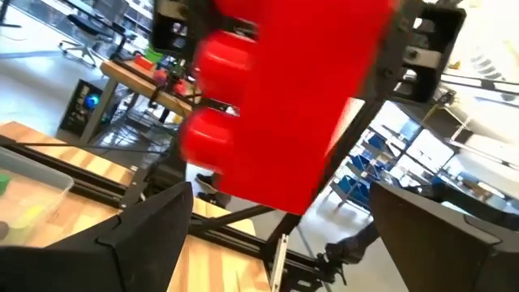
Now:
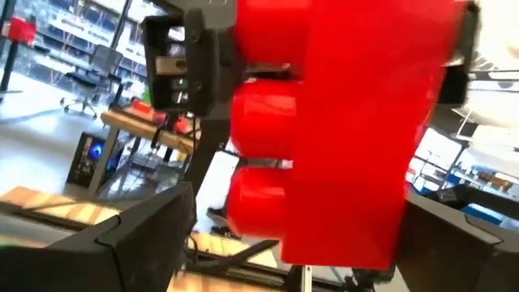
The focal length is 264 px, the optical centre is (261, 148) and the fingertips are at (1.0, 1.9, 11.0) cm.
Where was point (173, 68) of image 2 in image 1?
[175, 13]
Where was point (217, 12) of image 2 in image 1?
out of view
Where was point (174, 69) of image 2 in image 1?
[177, 14]
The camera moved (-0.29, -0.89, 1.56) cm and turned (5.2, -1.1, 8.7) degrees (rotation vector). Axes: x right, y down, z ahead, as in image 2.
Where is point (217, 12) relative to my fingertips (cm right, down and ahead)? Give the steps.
In image 1: out of view, so can't triangulate
Estimated depth ≈ 13.2 cm
Right of the camera = (x - centre x) * depth / focal length = (217 - 261) * 13.2 / 264 = -2.2 cm
Down from the camera = (y - centre y) * depth / focal length = (12 - 148) * 13.2 / 264 = -6.8 cm
From the fingertips = (right, down, depth) - fingertips = (-2.2, -6.8, 13.2) - (1.0, 1.9, 11.0) = (-3.2, -8.7, 2.2) cm
Between the fingers? no
